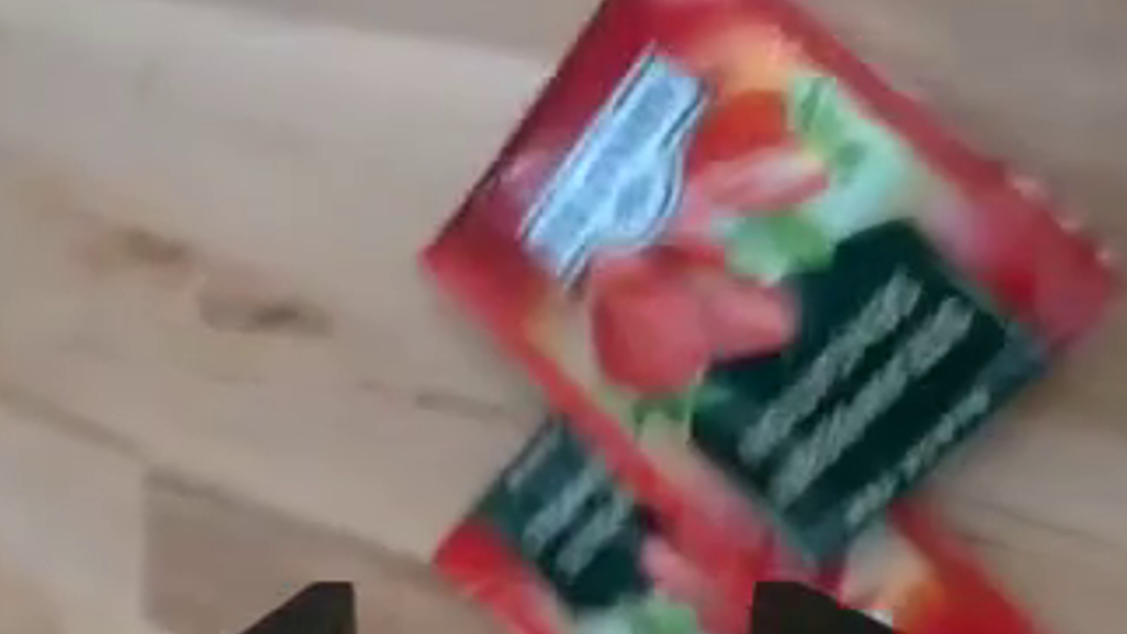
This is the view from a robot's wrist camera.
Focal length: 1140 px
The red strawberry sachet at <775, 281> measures 7.3 cm across.
